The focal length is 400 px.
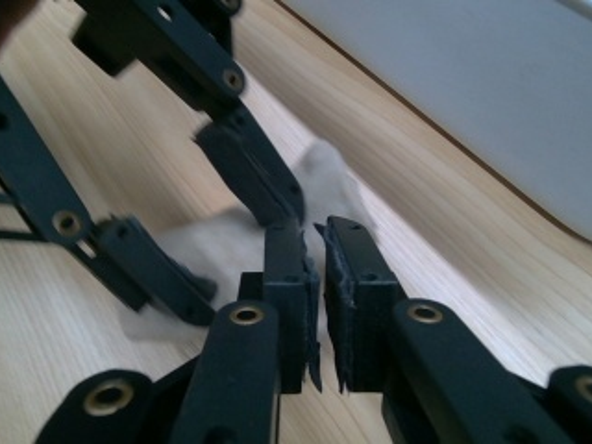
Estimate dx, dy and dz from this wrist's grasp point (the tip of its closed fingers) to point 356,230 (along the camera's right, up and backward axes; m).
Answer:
(0.009, 0.005, 0.028)

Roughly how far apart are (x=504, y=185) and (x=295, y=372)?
0.14 meters

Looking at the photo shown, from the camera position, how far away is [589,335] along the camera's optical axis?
14.7 cm

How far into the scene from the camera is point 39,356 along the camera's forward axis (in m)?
0.14

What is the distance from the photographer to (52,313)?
0.15 meters

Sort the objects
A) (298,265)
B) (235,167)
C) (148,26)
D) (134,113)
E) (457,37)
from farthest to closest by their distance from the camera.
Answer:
1. (134,113)
2. (457,37)
3. (235,167)
4. (148,26)
5. (298,265)

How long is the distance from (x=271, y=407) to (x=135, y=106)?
0.18m

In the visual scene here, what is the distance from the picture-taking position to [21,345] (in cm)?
14.3

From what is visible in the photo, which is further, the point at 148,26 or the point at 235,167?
the point at 235,167

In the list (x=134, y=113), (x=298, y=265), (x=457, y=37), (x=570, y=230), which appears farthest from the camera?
(x=134, y=113)

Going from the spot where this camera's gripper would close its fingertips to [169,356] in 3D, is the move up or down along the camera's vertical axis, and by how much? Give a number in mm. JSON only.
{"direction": "down", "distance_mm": 42}

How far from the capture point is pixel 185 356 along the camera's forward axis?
14.2cm

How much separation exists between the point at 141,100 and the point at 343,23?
105mm

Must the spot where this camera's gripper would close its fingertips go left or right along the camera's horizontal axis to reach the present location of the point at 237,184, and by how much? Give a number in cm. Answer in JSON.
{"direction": "left", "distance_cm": 2.2}

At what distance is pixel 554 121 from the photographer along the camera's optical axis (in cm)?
13.4

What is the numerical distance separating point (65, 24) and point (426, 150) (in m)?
0.21

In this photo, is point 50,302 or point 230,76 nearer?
point 230,76

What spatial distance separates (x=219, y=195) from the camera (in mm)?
172

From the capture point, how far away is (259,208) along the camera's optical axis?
11.9cm

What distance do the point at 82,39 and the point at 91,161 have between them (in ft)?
0.26

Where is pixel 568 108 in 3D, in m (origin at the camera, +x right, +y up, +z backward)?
(0.084, 0.035, -0.127)

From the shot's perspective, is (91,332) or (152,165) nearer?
(91,332)

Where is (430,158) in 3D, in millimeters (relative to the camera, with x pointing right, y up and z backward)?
(59, 28, -181)

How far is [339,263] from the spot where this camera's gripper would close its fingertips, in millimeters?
37

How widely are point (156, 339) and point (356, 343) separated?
0.10 metres

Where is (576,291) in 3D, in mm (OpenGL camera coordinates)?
(105, -26, -154)

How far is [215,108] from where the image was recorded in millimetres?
117
